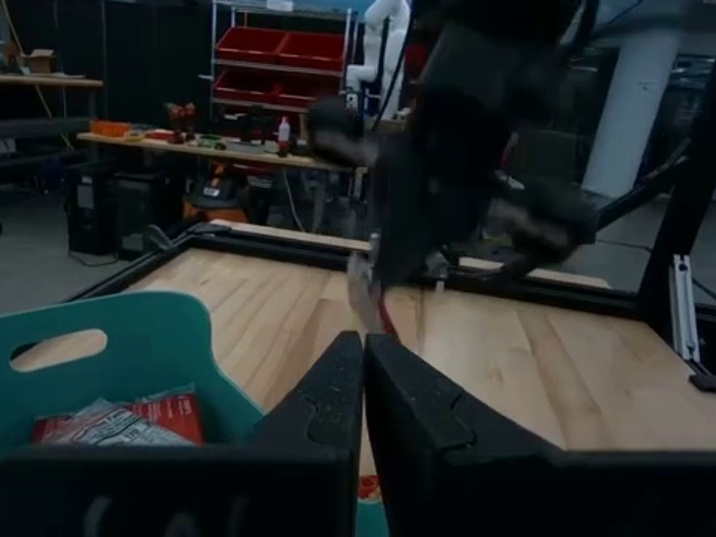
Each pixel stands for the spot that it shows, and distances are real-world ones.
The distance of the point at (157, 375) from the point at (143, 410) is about 0.033m.
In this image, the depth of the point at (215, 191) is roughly 3.295m.
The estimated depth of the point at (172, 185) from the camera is 3.386m.
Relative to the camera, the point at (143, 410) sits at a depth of 0.334m.
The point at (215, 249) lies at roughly 0.896m from the camera.
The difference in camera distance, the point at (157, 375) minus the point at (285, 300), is -0.359m.
